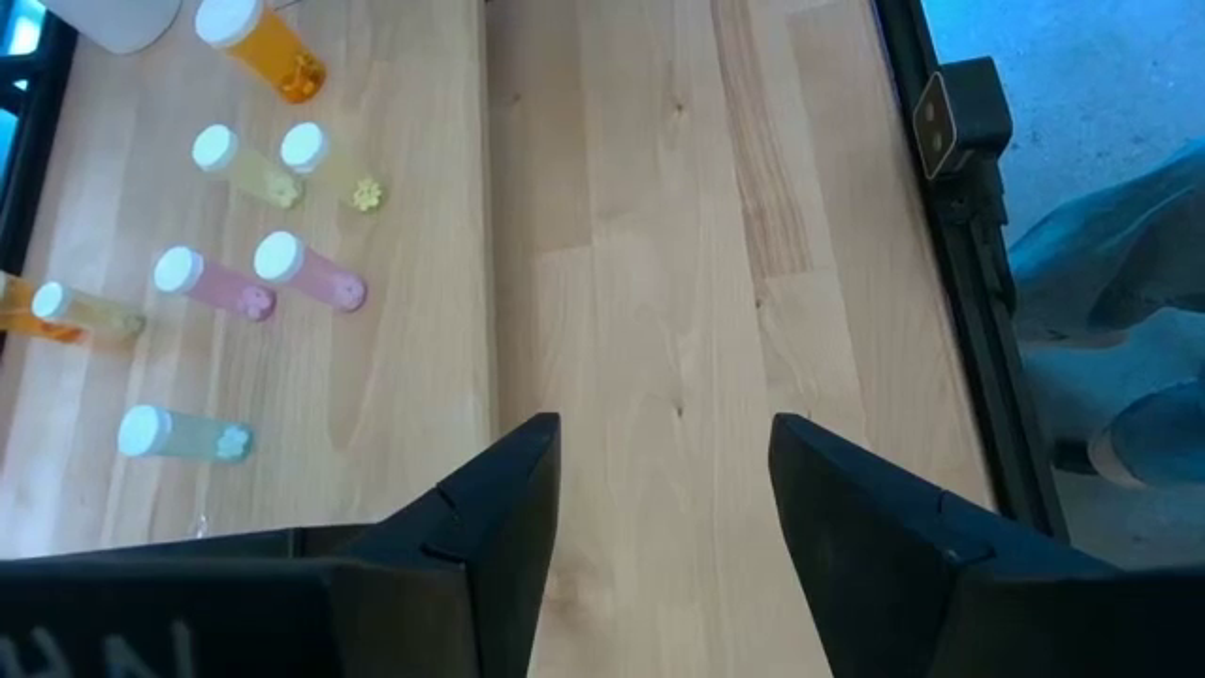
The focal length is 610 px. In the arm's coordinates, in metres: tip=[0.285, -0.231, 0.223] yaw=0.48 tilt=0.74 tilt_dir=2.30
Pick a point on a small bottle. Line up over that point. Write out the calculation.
Small bottle: at (290, 264)
Going straight down, the gripper lands at: (728, 531)
Error right in the image ≈ -0.208 m
Error up in the image ≈ 0.130 m
Image right, in the arm's axes = (cos(yaw), sin(yaw)) = (cos(0.48), sin(0.48)) = (0.887, 0.462)
Image up, in the arm's axes = (-sin(yaw), cos(yaw)) = (-0.462, 0.887)
Move = error right × image right + error up × image up = -0.208 × (0.887, 0.462) + 0.130 × (-0.462, 0.887) = (-0.245, 0.019) m
Goal = tip + move = (0.285, -0.231) + (-0.245, 0.019) = (0.040, -0.212) m
Length of the move = √((-0.245)² + 0.019²) = 0.246 m
Lined up already (within 0.02 m)? 0.246 ≥ 0.02, so no
